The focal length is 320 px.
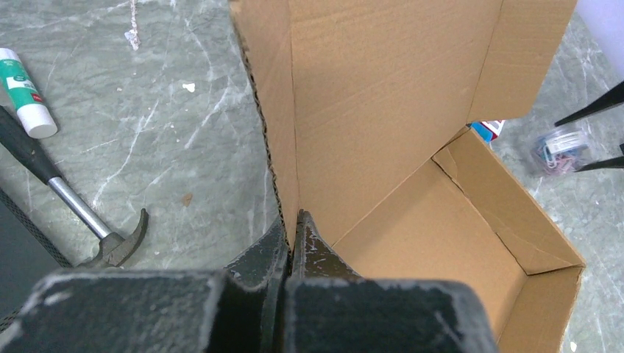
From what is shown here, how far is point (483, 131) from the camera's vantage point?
41.1 cm

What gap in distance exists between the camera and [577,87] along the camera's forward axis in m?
0.55

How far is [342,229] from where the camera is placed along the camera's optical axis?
226 millimetres

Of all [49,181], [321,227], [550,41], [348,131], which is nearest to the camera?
[348,131]

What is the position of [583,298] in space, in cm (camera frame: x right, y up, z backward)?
(32.9, -14.5, -38.0)

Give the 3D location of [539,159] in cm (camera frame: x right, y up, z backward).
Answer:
(31.2, 2.6, -43.0)

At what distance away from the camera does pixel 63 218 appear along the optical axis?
0.815 ft

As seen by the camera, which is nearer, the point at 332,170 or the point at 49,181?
the point at 332,170

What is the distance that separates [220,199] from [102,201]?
9.5cm

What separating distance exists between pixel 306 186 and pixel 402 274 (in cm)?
18.7

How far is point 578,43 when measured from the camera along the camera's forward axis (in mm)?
605

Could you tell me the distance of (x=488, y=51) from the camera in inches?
11.06

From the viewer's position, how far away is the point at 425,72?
0.696 feet

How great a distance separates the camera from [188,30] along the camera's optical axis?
346 millimetres

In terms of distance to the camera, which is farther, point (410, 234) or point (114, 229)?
point (410, 234)

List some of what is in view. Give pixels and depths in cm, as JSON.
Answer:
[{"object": "box", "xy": [383, 110], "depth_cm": 19.3}]

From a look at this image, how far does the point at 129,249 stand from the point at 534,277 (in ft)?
1.33

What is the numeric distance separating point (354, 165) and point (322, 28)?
0.09 meters
